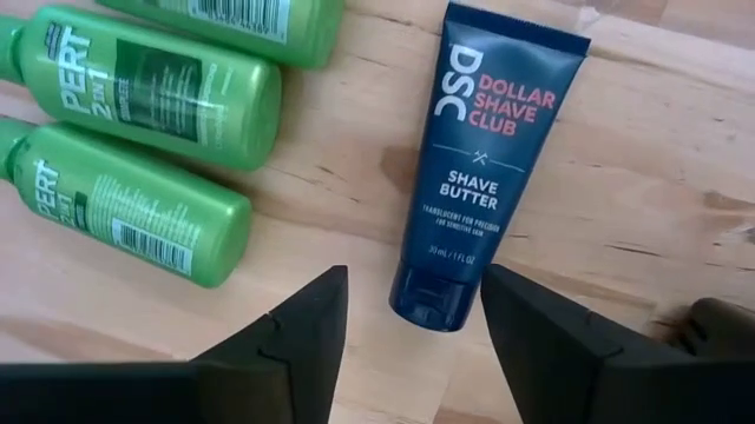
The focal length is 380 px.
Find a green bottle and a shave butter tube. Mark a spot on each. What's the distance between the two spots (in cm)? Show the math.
Green bottle: pixel (174, 93), depth ≈ 11.7 cm
Shave butter tube: pixel (510, 59), depth ≈ 11.5 cm
Difference in the image plane ≈ 10.3 cm
Depth difference = 11.7 - 11.5 = 0.2 cm
Distance = √(difference in the image plane² + depth difference²) = √(10.3² + 0.2²) = 10.3 cm
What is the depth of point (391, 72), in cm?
13.0
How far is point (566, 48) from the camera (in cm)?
11.5
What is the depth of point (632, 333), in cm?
6.5
